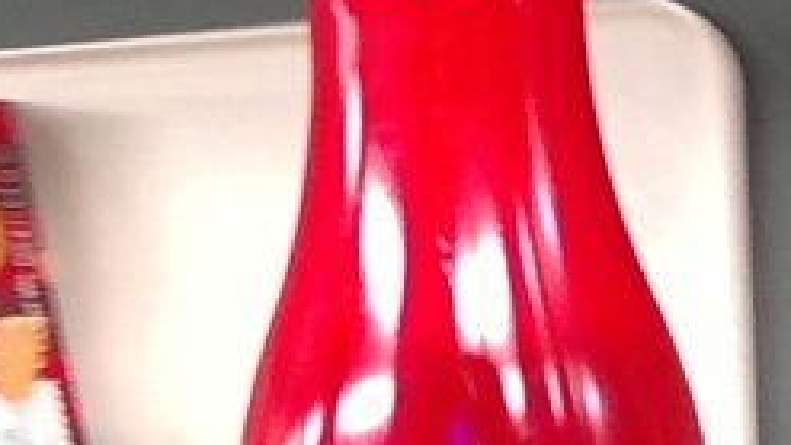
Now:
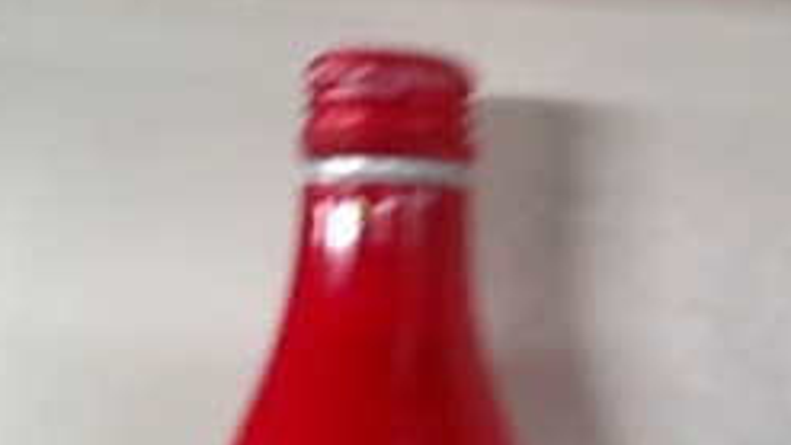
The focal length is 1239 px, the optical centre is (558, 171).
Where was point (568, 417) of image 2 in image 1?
hidden
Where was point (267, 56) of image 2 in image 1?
hidden
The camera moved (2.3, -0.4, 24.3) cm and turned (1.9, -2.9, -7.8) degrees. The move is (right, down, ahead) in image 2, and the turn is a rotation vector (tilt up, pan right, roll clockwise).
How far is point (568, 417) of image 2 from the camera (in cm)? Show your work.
Same point in image 1: hidden, so can't triangulate
Estimated depth: about 23.0 cm
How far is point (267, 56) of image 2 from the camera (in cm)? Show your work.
Same point in image 1: hidden, so can't triangulate
Estimated depth: about 25.5 cm
